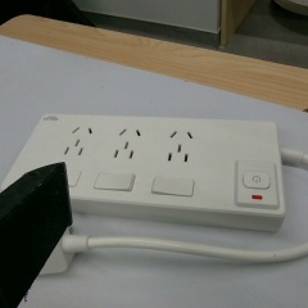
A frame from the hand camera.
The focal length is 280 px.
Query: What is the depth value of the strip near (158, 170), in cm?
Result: Approximately 21.1cm
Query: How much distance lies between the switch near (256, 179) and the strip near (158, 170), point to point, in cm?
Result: Approximately 7.1cm
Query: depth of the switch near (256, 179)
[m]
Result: Approximately 0.194m
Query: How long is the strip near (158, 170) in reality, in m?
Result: Approximately 0.209m
